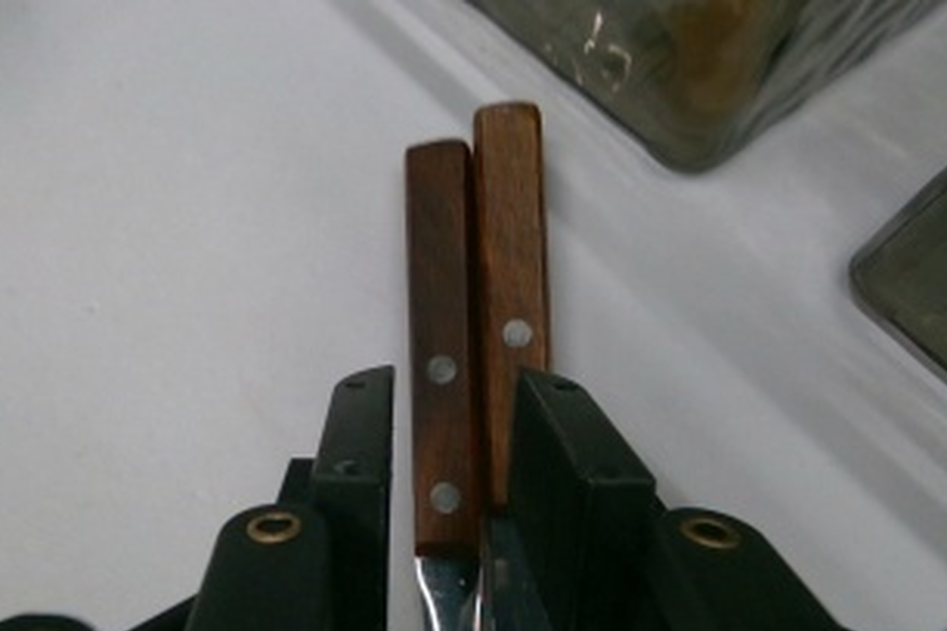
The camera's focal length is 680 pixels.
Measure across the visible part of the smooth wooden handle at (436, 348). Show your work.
Actual span ≈ 1.2 cm
Edges: (413, 349), (472, 347)
Span in the image = sqrt((472 - 413)^2 + (349 - 347)^2) = 59 px
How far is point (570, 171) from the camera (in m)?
0.166
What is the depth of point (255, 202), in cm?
17.0
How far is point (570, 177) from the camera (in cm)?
16.6
